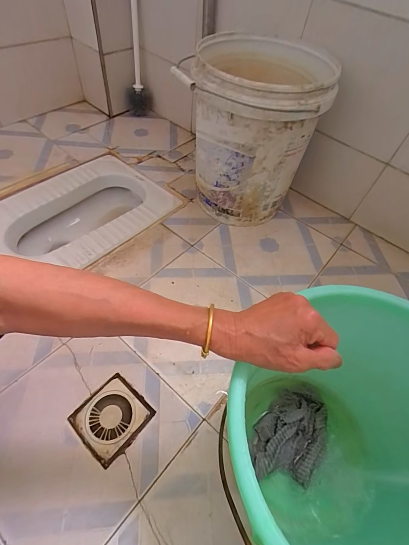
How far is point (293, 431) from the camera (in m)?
0.456
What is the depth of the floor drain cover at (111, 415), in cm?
50.5
